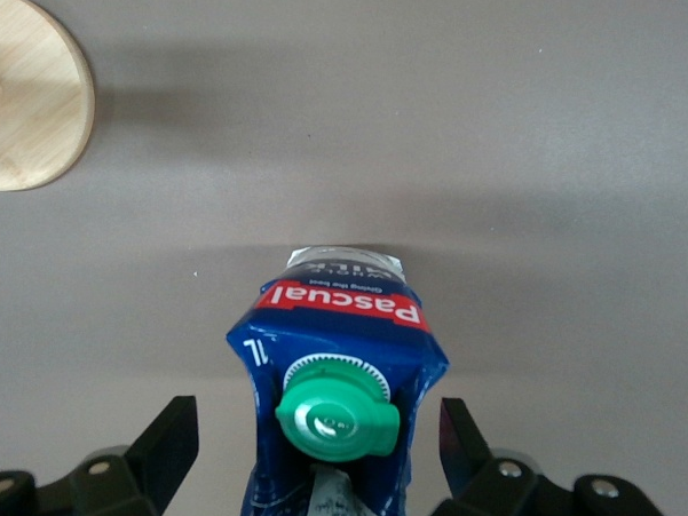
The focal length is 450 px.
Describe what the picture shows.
A blue Pascual milk carton with a green cap sits between two black gripper fingers on a grey surface, with part of a round wooden object in the top left corner.
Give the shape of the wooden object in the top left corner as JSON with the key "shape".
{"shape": "round"}
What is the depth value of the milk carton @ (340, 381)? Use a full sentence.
The camera is separated from the milk carton @ (340, 381) by 0.124 m.
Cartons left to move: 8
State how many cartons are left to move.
There are 8 cartons left to move.
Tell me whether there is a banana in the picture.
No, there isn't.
